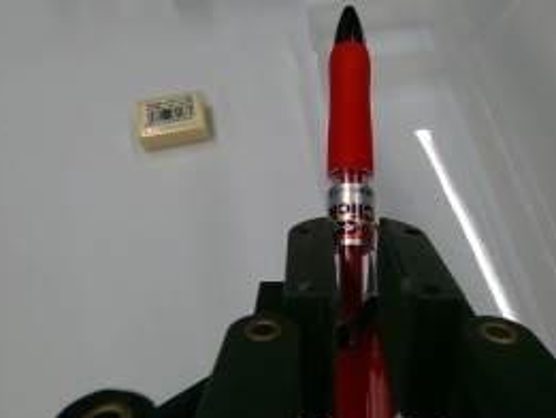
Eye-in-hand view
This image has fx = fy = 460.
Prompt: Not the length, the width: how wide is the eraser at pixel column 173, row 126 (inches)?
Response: Looks like 1.3 inches.

